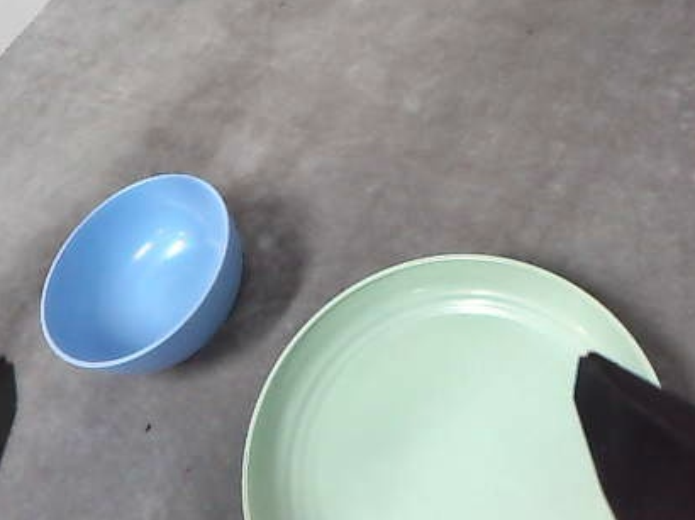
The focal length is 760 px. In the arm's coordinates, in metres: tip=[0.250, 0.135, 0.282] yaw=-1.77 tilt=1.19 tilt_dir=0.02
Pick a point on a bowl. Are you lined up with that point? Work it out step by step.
Bowl: pixel (143, 275)
Spot straight below the gripper: below the picture
Gap right in the picture ≈ -0.233 m
Gap up in the picture ≈ 0.256 m
Picture right, in the arm's axes = (cos(yaw), sin(yaw)) = (cos(-1.77), sin(-1.77)) = (-0.198, -0.980)
Picture up, in the arm's axes = (-sin(yaw), cos(yaw)) = (0.980, -0.198)
Move = gap right × picture right + gap up × picture up = -0.233 × (-0.198, -0.980) + 0.256 × (0.980, -0.198) = (0.297, 0.178) m
Goal = tip + move = (0.250, 0.135) + (0.297, 0.178) = (0.547, 0.313) m
Length of the move = √(0.297² + 0.178²) = 0.346 m
Lined up (within 0.02 m)? 0.346 ≥ 0.02, so no
